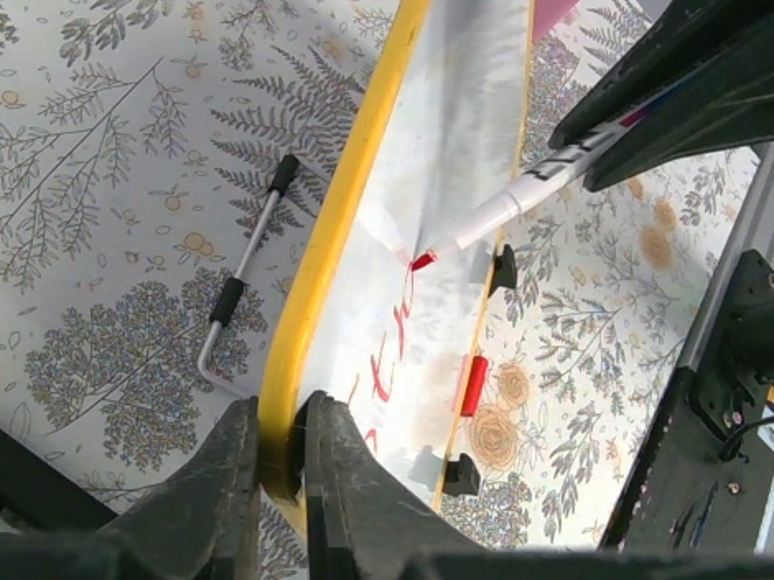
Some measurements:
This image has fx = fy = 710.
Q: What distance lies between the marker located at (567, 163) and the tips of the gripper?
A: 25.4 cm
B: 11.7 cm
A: B
